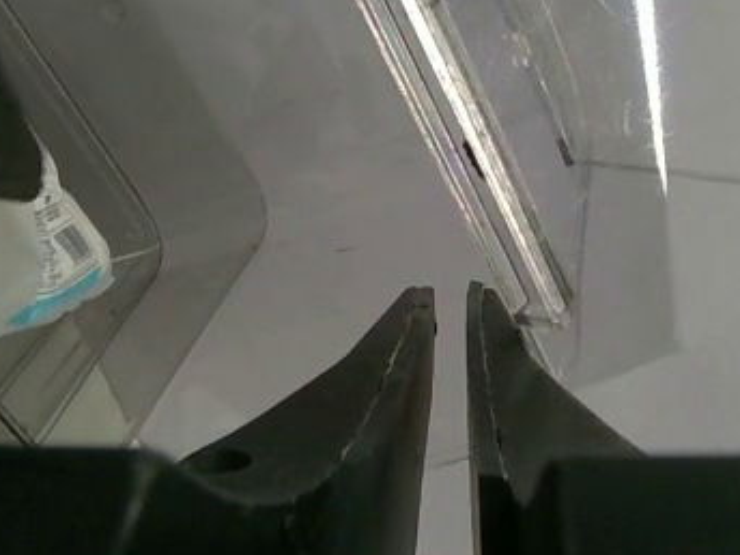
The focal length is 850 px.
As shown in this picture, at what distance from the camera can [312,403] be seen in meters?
0.10

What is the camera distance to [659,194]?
1.136 ft

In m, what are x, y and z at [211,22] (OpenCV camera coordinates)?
(-0.067, -0.109, 0.365)

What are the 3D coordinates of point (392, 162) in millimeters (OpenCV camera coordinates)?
(11, -51, 375)

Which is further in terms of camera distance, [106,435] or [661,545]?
[106,435]

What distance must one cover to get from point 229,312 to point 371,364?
288 mm

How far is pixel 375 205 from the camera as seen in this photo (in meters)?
0.39

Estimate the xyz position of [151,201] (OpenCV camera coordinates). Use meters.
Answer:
(-0.106, -0.038, 0.429)

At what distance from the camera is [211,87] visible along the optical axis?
1.260ft

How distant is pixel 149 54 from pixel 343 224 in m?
0.11

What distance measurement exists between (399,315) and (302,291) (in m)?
0.25

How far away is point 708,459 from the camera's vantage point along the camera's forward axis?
0.109 ft

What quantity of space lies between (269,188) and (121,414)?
12.0 centimetres

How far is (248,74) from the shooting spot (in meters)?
0.37

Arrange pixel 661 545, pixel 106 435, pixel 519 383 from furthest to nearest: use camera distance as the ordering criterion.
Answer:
pixel 106 435, pixel 519 383, pixel 661 545

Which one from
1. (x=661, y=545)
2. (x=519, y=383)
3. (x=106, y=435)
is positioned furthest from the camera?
(x=106, y=435)

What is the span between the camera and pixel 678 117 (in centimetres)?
33.4

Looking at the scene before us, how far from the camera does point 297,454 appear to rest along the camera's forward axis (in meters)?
0.08

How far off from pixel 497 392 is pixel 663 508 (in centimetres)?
6.5

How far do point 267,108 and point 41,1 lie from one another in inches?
4.39

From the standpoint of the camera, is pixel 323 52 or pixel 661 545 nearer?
pixel 661 545

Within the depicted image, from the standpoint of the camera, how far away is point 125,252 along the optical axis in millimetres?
438

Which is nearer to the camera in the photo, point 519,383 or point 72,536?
point 72,536
